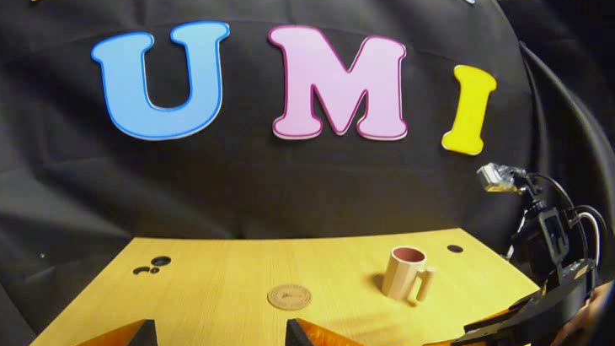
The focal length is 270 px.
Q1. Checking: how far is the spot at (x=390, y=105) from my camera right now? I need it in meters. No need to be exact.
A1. 0.67 meters

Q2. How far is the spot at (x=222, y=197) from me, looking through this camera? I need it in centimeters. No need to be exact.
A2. 65 centimeters

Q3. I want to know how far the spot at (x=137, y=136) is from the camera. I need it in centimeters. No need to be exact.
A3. 53 centimeters

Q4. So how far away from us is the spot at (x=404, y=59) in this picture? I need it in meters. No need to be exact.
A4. 0.64 meters

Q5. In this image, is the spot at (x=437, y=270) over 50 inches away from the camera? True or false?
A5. false

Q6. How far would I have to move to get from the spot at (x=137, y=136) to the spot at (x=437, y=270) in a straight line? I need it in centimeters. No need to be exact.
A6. 85 centimeters

